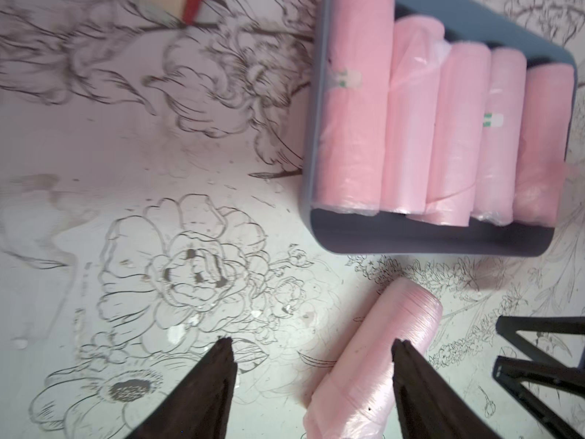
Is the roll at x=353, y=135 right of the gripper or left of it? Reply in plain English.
I'm going with right.
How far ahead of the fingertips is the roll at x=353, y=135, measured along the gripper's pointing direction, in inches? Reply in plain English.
That'd be 3.8in.
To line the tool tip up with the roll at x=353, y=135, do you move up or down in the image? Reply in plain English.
Camera frame says up.
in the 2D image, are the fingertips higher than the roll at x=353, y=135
No.
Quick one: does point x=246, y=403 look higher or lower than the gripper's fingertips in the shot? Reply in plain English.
In the shot, point x=246, y=403 appears lower than the gripper's fingertips.
